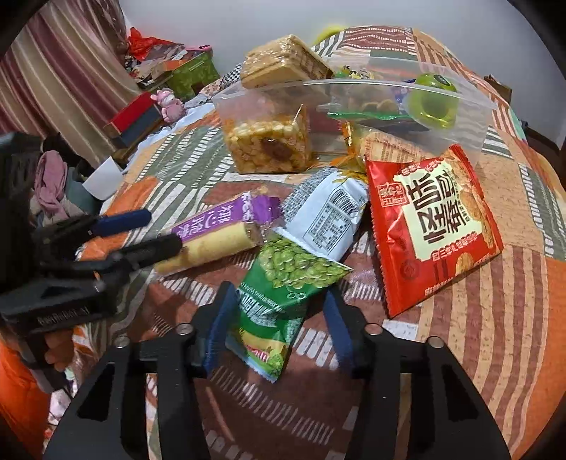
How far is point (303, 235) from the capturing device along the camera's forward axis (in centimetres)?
13.9

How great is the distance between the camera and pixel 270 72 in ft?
0.437

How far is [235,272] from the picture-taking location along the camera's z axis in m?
0.147

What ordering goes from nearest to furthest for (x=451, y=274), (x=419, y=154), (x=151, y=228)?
(x=451, y=274) → (x=419, y=154) → (x=151, y=228)

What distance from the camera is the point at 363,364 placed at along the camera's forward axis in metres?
0.061

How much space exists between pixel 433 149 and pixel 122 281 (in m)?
0.242

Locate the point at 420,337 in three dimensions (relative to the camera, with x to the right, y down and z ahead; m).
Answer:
(0.074, 0.053, 0.086)

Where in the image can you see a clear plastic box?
[471, 117]

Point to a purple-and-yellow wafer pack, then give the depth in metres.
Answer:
(215, 234), 0.143 metres

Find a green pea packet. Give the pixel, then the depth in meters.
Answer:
(283,294), 0.105 meters

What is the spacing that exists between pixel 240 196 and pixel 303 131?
3.01 inches

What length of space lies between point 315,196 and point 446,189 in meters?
0.086

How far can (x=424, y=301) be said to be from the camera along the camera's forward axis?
0.319 feet

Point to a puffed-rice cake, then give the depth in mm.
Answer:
(268, 145), 173 mm

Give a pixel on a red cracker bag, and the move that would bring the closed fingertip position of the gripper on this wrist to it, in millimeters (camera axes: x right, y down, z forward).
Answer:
(435, 226), offset (84, -41, -34)

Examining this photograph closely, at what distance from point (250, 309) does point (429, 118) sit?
0.184 m

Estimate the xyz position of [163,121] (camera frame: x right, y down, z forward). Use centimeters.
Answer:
(-59.7, -59.5, 92.6)

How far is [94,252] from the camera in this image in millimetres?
231

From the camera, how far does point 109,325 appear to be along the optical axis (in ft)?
0.513

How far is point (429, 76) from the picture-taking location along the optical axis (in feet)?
0.369

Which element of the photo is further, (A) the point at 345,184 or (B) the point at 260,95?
(B) the point at 260,95

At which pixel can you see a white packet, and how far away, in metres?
(329, 219), 0.131 metres

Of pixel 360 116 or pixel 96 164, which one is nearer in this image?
pixel 360 116
